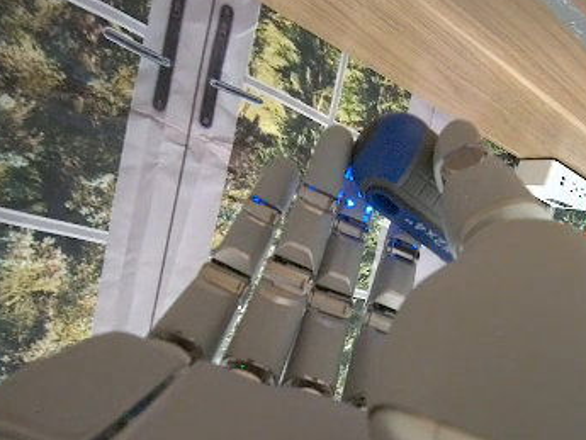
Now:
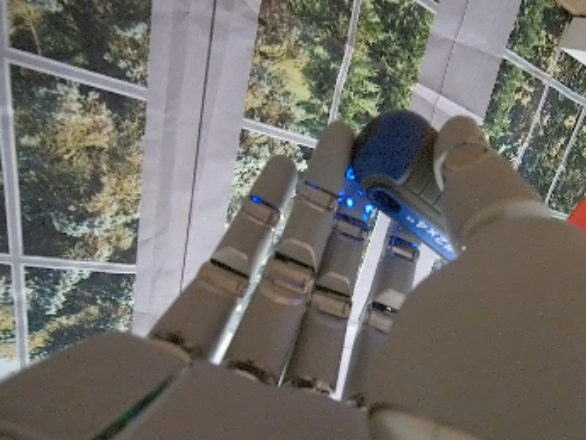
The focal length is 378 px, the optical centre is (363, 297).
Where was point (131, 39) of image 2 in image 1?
[96, 188]
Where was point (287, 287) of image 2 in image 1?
moved
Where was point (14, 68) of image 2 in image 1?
out of view
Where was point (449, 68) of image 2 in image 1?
hidden
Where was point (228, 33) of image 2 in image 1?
[197, 180]
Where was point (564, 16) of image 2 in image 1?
[512, 159]
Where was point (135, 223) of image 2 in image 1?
hidden
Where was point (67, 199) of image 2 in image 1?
[1, 349]
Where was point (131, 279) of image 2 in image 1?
hidden
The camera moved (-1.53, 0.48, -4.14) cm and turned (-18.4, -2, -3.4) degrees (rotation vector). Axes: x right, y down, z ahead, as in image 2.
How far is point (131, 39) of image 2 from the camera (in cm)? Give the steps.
Match in image 1: (96, 188)
Lens distortion: small, but non-square pixels can throw off triangulation
Depth ~ 38.2 cm
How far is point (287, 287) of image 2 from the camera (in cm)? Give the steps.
Match in image 1: it moved, so can't triangulate
Depth ~ 11.9 cm
